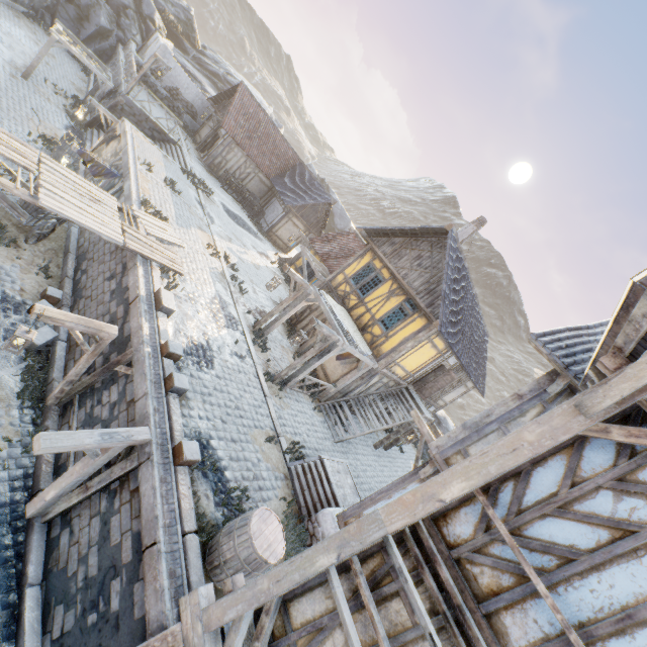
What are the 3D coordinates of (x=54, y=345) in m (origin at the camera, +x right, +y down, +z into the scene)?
(-7.81, 0.63, 9.38)

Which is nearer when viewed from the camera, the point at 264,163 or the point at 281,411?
the point at 281,411

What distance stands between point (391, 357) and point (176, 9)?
43780 mm

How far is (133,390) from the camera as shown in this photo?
7531 mm

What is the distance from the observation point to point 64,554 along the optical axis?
616 cm

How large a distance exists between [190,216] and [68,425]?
1088 cm

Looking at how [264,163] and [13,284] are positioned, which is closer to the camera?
[13,284]

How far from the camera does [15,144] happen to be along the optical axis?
8219 mm

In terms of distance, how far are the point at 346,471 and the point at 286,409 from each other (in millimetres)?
2853

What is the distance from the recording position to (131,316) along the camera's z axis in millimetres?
8539

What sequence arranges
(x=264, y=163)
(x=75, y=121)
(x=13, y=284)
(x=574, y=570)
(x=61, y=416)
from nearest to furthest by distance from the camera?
1. (x=574, y=570)
2. (x=61, y=416)
3. (x=13, y=284)
4. (x=75, y=121)
5. (x=264, y=163)

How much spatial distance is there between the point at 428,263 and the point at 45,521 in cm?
1438

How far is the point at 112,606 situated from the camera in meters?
5.35

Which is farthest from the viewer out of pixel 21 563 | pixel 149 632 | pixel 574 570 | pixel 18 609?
pixel 21 563

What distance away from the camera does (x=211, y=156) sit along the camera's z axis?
79.7 feet

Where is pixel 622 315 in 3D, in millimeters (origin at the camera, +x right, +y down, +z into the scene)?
(2815, -71, 3049)

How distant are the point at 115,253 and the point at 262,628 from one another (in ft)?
36.5

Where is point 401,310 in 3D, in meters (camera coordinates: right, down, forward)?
(3.46, -0.56, 14.28)

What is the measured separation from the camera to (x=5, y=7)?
21578 mm

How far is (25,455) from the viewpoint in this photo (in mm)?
7398

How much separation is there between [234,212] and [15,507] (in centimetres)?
1993

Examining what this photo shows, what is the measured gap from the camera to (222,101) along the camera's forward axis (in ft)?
86.1

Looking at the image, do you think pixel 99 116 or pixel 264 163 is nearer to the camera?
pixel 99 116
